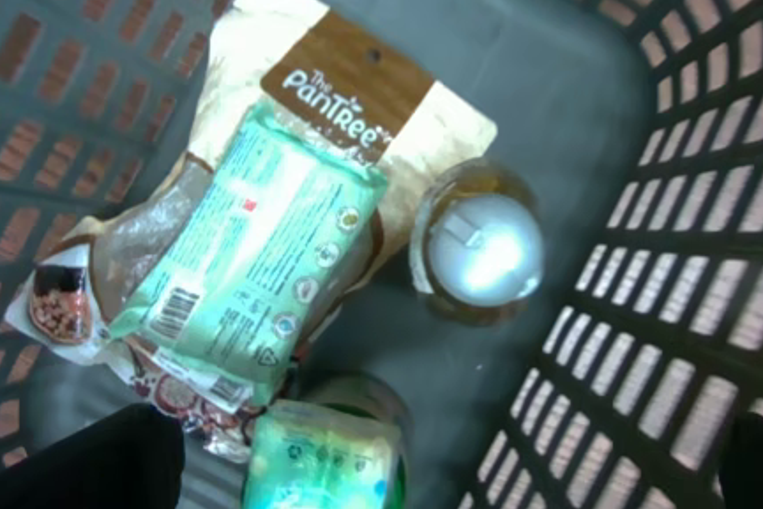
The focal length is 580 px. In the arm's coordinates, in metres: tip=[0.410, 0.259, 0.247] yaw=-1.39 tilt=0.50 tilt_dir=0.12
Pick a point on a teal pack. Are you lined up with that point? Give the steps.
Teal pack: pixel (218, 306)
Where the gripper would land: (431, 315)
Offset right in the picture ≈ -0.098 m
Offset up in the picture ≈ 0.009 m
Picture right, in the arm's axes = (cos(yaw), sin(yaw)) = (cos(-1.39), sin(-1.39)) = (0.180, -0.984)
Picture up, in the arm's axes = (-sin(yaw), cos(yaw)) = (0.984, 0.180)
Move = offset right · picture right + offset up · picture up = -0.098 · (0.180, -0.984) + 0.009 · (0.984, 0.180) = (-0.009, 0.098) m
Goal = tip + move = (0.410, 0.259) + (-0.009, 0.098) = (0.401, 0.357) m
Distance to move = √((-0.009)² + 0.098²) = 0.098 m
Lined up (within 0.02 m)? 0.098 ≥ 0.02, so no
